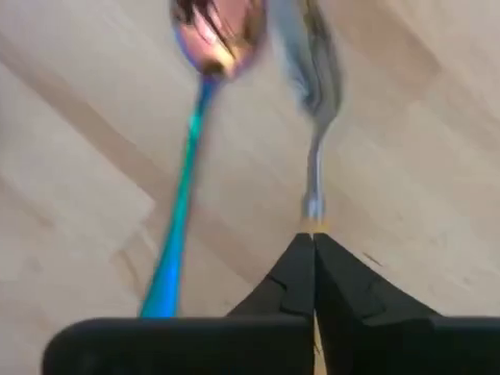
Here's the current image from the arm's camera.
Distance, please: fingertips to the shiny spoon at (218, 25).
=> 4.0 in
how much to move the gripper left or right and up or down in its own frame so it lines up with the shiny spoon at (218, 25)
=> left: 1.5 in, up: 2.8 in
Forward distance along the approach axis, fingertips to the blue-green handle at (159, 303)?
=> 1.9 in
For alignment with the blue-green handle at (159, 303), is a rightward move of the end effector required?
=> no
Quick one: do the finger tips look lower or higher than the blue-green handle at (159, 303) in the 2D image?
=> higher
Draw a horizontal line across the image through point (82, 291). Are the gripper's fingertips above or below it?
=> above
